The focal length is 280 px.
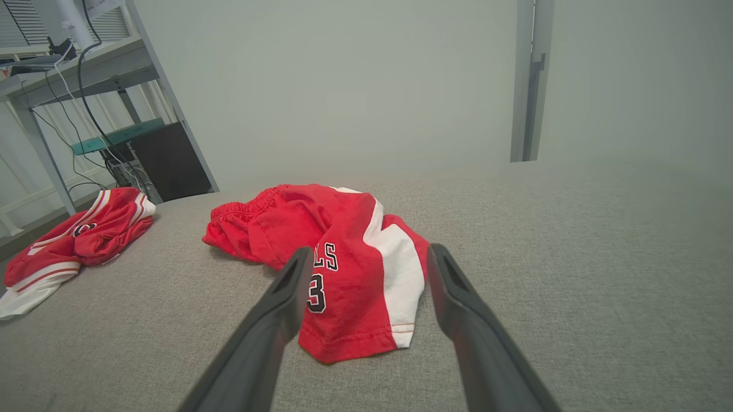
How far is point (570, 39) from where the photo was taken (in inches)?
22.87

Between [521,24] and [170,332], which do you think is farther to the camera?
[521,24]

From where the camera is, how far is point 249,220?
332 mm

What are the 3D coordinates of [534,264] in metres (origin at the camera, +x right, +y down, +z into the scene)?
(0.146, 0.030, 0.244)

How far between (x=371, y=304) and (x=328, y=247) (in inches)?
2.21

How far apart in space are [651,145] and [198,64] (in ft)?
3.875

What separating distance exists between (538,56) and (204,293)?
0.783 meters

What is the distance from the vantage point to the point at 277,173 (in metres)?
0.909

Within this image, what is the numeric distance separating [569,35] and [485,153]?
11.51 inches

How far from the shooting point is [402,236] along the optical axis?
0.813ft

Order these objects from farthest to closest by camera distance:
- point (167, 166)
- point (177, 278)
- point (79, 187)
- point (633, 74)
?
point (79, 187) → point (167, 166) → point (633, 74) → point (177, 278)

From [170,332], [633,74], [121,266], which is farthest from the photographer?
[633,74]

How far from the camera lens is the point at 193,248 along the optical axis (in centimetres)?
38.2

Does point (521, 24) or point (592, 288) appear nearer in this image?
point (592, 288)

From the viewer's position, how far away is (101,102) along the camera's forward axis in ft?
6.982

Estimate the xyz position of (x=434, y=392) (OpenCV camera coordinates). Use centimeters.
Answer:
(4.4, 10.5, 18.2)

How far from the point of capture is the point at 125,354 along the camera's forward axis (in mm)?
259

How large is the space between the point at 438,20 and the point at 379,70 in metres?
0.164

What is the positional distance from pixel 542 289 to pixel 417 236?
109 millimetres

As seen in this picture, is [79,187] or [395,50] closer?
[395,50]

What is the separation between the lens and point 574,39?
579mm

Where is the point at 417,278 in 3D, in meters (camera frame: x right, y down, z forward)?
(0.042, 0.040, 0.231)

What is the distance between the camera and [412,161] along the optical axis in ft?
2.619
